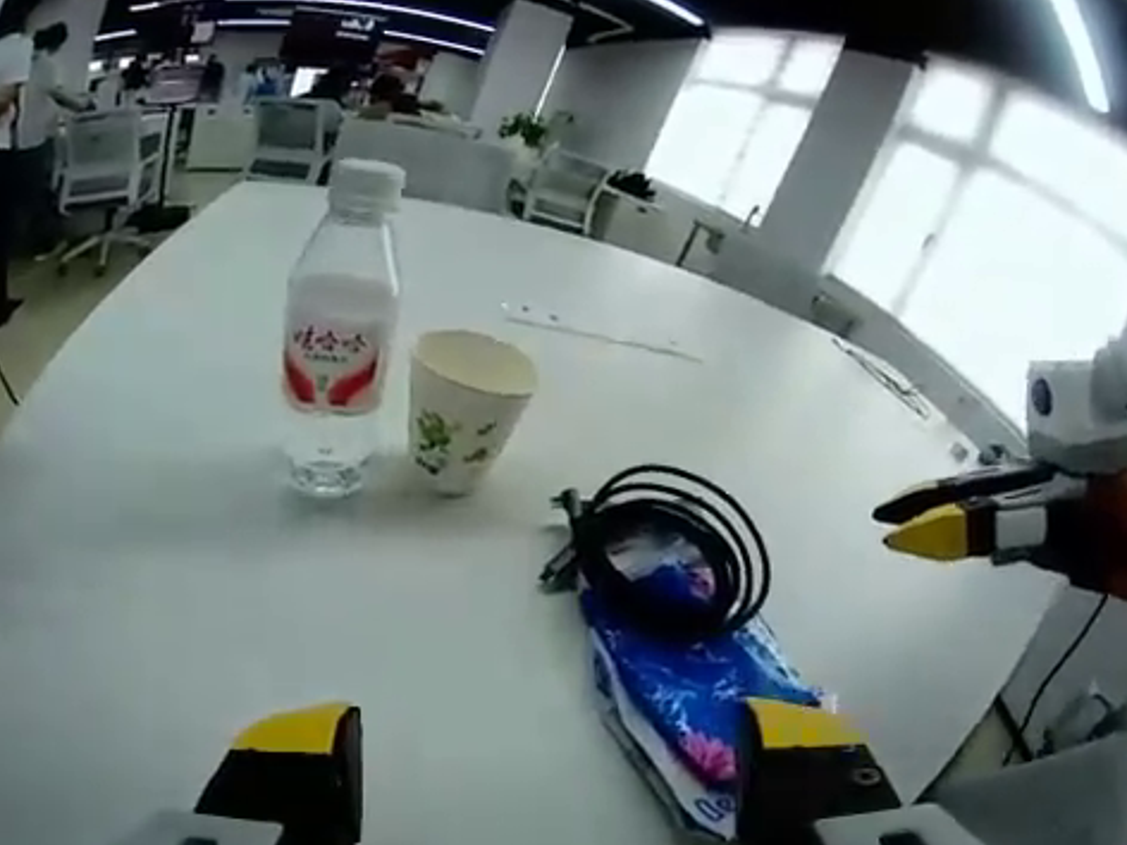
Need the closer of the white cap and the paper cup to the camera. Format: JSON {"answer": "white cap"}
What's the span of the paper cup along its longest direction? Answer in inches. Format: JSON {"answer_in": 3.7}
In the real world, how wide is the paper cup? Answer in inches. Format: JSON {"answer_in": 2.3}
